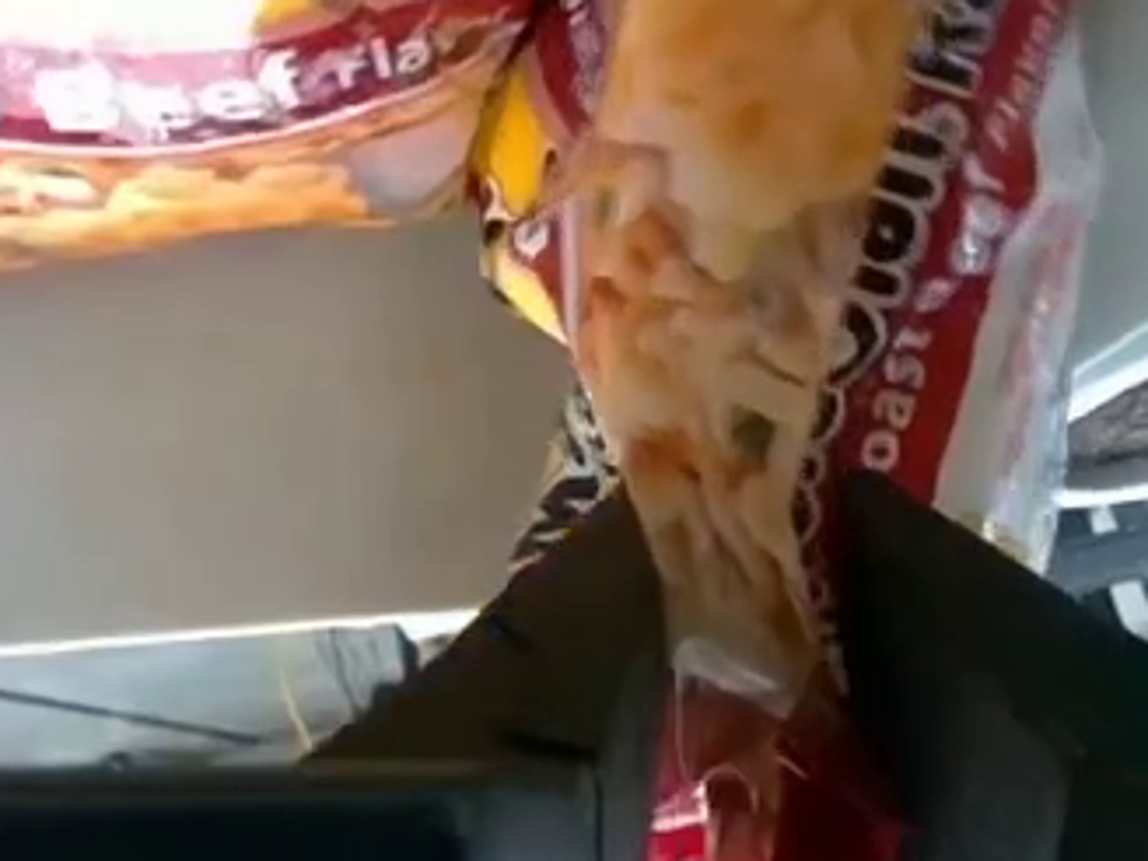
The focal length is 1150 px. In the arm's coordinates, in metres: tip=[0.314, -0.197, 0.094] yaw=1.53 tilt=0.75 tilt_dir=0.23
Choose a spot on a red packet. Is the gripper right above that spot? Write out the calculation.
Red packet: pixel (782, 243)
Spot straight below the gripper: (630, 45)
Error right in the picture ≈ 0.003 m
Error up in the picture ≈ 0.024 m (measured in the arm's xy plane; from this camera angle, the point appears below the landing spot)
Picture right, in the arm's axes = (cos(yaw), sin(yaw)) = (cos(1.53), sin(1.53)) = (0.041, 0.999)
Picture up, in the arm's axes = (-sin(yaw), cos(yaw)) = (-0.999, 0.041)
Move = error right × picture right + error up × picture up = 0.003 × (0.041, 0.999) + 0.024 × (-0.999, 0.041) = (-0.024, 0.004) m
Goal = tip + move = (0.314, -0.197) + (-0.024, 0.004) = (0.290, -0.193) m
Length of the move = √((-0.024)² + 0.004²) = 0.024 m
Lined up (within 0.02 m)? 0.024 ≥ 0.02, so no
